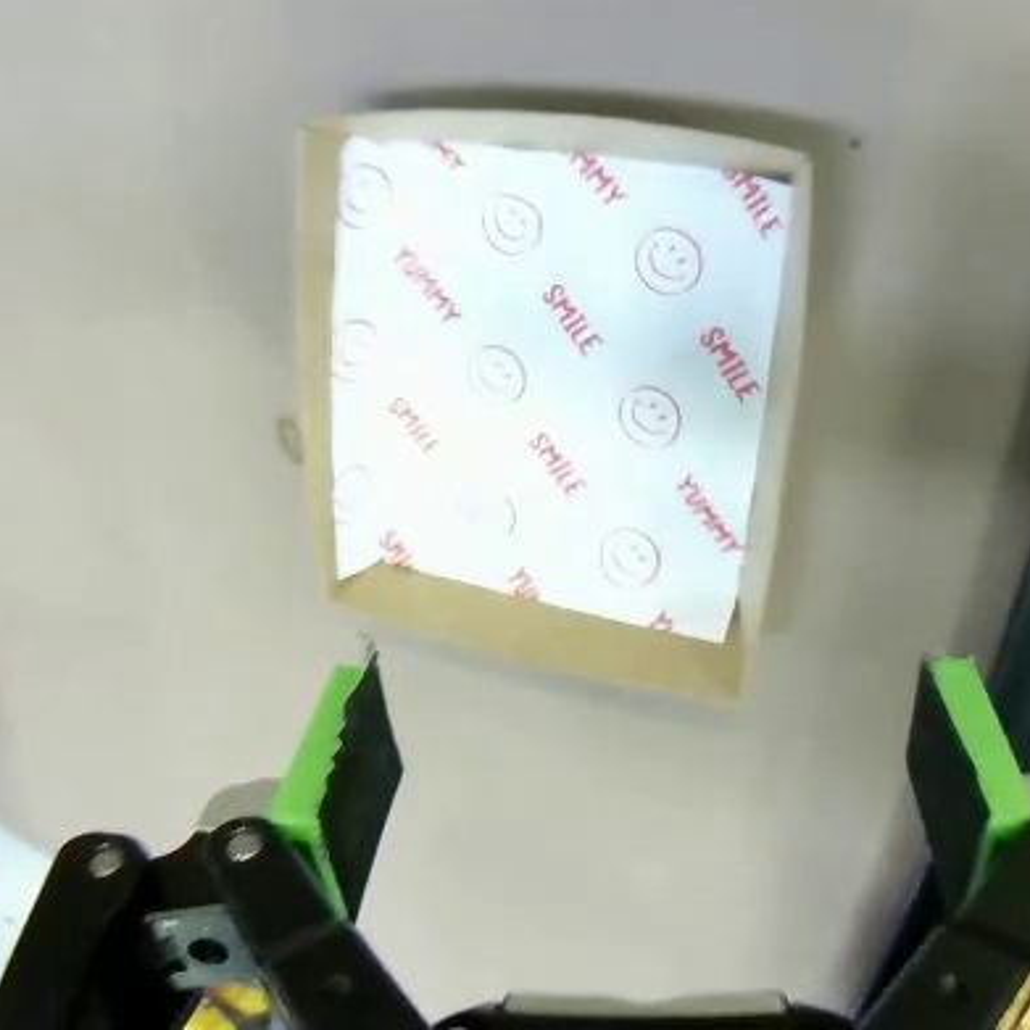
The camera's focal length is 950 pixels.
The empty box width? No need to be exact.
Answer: That'd be about 14 centimeters.
